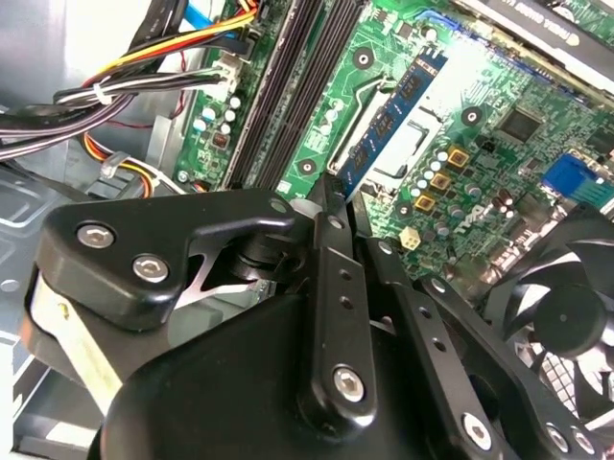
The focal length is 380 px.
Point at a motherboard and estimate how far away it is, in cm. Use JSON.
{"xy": [461, 136], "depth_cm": 23.7}
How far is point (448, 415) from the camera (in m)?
0.068
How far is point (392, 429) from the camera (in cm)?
6.9
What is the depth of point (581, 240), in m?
0.196
